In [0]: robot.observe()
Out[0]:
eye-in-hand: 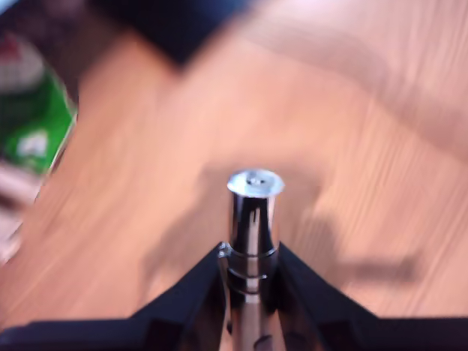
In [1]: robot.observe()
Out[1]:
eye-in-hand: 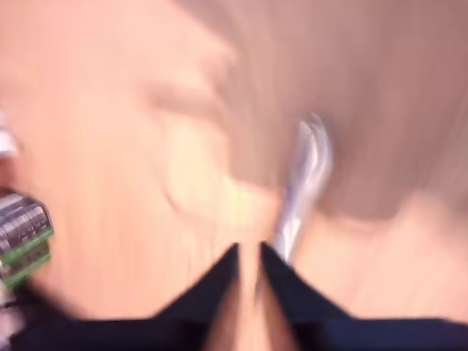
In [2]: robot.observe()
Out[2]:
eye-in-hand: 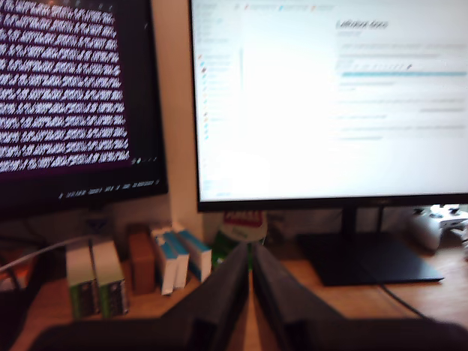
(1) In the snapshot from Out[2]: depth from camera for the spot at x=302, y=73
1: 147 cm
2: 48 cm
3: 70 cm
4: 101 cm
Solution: 2: 48 cm
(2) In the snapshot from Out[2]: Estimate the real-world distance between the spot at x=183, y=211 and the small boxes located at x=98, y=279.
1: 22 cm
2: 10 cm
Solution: 1: 22 cm
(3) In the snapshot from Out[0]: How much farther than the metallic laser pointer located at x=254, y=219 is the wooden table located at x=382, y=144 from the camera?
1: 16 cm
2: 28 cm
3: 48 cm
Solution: 1: 16 cm
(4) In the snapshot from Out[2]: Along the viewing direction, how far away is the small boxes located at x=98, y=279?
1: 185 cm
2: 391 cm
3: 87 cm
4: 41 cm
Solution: 4: 41 cm
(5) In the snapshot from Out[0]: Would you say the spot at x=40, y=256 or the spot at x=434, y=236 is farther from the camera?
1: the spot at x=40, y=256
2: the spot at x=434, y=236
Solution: 1: the spot at x=40, y=256
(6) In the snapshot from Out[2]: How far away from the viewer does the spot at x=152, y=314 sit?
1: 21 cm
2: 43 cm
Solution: 2: 43 cm
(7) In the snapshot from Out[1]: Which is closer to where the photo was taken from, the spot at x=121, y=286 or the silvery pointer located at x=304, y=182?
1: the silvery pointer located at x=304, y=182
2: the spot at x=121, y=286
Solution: 1: the silvery pointer located at x=304, y=182
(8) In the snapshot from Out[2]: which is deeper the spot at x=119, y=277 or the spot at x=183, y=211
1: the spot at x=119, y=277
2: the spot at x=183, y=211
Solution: 2: the spot at x=183, y=211
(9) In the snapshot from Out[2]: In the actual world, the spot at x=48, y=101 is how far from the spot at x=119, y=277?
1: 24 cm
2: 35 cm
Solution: 1: 24 cm
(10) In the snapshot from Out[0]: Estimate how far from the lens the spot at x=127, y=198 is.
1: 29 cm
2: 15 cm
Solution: 1: 29 cm
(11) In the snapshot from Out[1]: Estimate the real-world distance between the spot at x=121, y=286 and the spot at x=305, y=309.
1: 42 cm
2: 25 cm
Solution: 2: 25 cm
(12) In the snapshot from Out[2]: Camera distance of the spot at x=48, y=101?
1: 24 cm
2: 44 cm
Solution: 2: 44 cm
